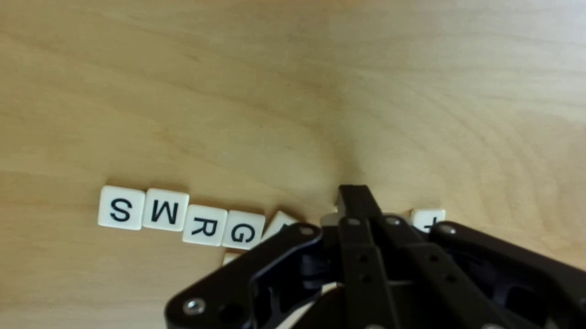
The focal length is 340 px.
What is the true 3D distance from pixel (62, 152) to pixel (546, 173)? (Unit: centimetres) 25.1
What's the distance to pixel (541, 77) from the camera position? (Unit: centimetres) 17.6
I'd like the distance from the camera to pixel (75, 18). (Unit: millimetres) 131
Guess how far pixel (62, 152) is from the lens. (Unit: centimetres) 14.4
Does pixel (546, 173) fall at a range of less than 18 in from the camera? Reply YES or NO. YES
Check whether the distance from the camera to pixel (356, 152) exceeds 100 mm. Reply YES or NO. YES
